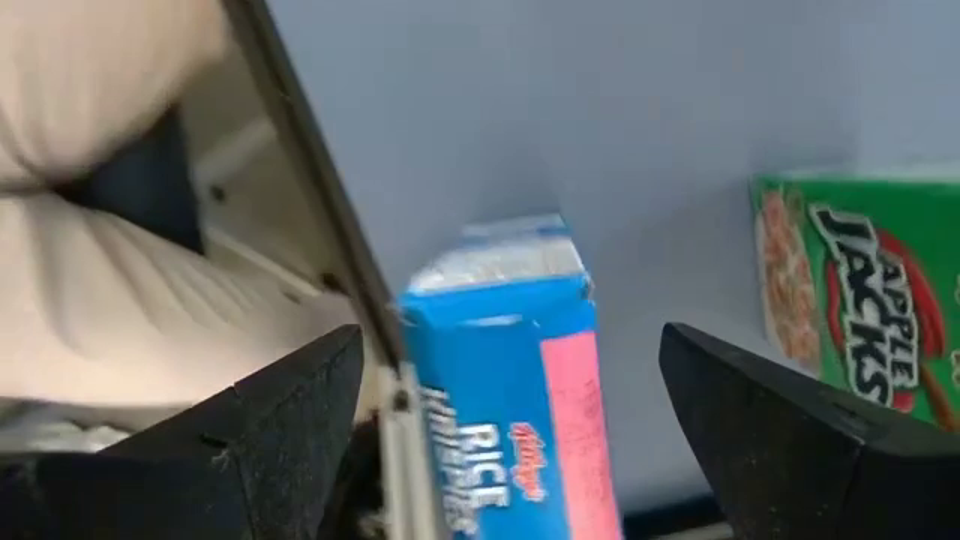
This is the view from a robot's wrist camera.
**Question:** Would tapping the green box at (863, 324) from the right move it closer to the middle of the image?
**Answer:** Yes

**Question:** If you stood in front of the camera looking at it, would the green box at (863, 324) be on your right?
**Answer:** No

